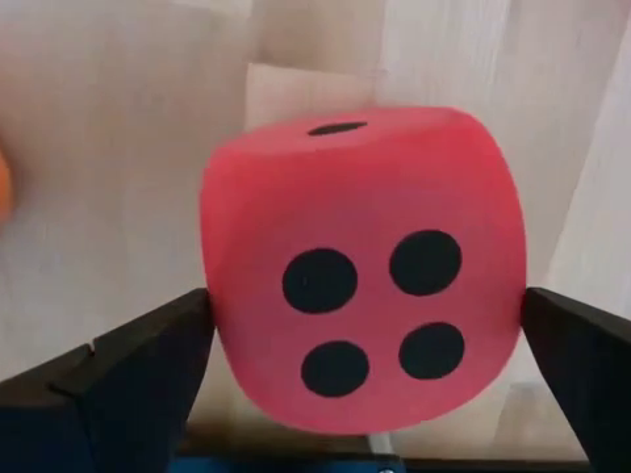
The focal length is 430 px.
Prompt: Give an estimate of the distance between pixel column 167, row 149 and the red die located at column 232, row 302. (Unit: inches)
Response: 3.6 in

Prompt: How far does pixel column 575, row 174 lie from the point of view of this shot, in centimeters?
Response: 17.3 cm

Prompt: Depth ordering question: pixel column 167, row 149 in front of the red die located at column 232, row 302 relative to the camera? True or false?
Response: false

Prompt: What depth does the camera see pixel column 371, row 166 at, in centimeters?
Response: 8.7 cm

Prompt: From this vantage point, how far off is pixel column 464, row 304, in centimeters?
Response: 10.0 cm

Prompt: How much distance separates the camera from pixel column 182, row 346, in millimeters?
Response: 90 mm

